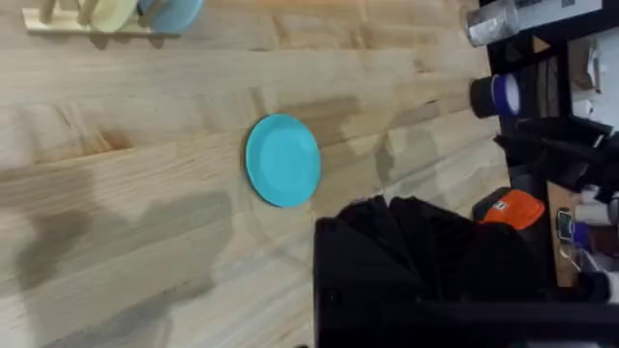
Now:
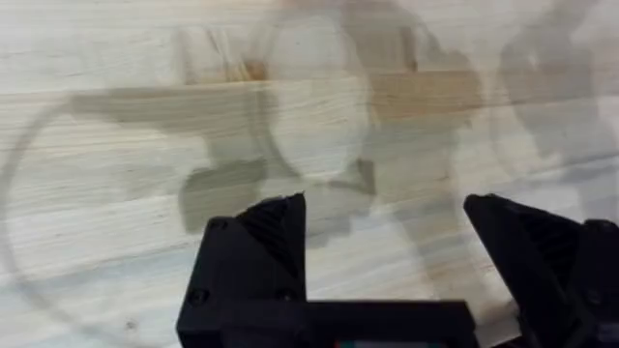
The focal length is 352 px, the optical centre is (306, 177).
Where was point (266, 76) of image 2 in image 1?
[128, 144]
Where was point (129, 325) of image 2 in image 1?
out of view
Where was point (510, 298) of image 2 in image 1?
hidden
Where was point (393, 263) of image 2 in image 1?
[282, 297]
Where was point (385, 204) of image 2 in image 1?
[265, 244]
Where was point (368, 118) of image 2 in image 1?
[236, 169]
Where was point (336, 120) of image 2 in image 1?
[206, 176]
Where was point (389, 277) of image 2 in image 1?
[281, 311]
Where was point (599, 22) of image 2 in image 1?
[396, 72]
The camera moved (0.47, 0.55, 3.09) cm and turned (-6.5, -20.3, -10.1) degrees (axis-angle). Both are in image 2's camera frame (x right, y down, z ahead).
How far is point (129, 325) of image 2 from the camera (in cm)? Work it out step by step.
In image 1: out of view, so can't triangulate
Depth by eye ≈ 30.5 cm
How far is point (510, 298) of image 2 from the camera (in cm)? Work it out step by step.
In image 1: hidden, so can't triangulate
Depth by eye ≈ 46.8 cm
